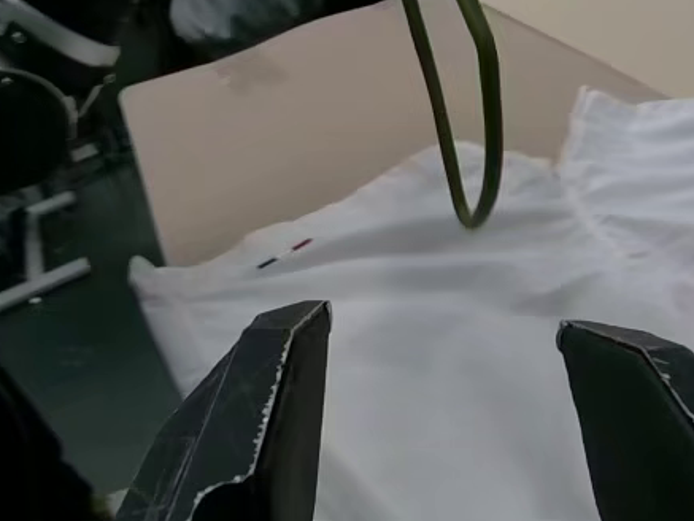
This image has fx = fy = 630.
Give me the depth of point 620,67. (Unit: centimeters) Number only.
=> 52.5
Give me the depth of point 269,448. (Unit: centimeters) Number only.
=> 6.1
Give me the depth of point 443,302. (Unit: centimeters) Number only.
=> 34.7
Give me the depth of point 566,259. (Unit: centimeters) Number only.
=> 34.4
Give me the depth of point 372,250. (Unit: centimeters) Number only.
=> 39.4
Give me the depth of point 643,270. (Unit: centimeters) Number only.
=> 32.4
